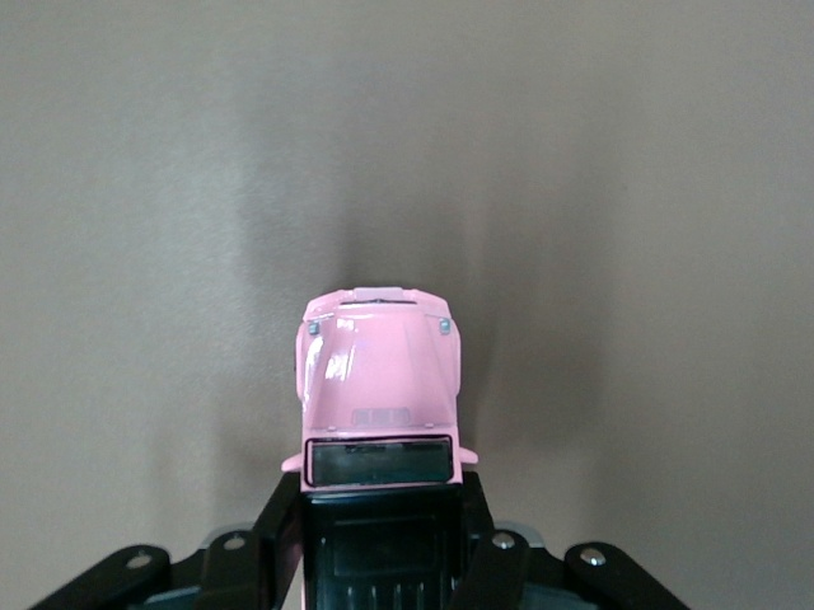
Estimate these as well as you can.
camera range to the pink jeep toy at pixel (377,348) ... 14.5 centimetres
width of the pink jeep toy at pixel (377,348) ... 4.8 centimetres
